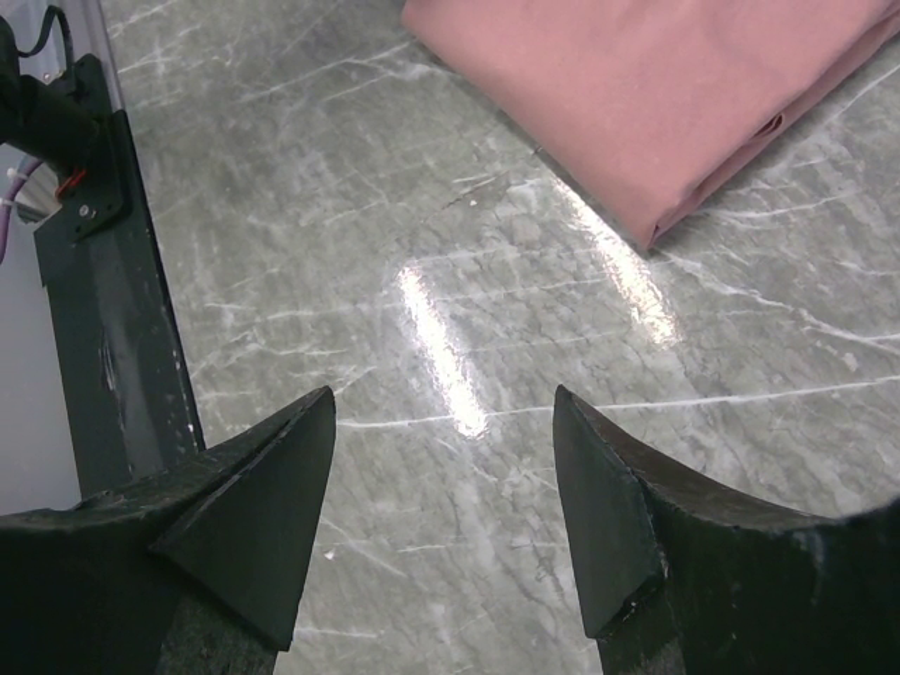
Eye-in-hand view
Input: From the tips of the fingers, how far forward along the approach axis is the pink cloth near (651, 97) in cm?
Output: 22.3 cm
Input: what sideways move puts the gripper in line with the pink cloth in cm?
Output: 11.2 cm right
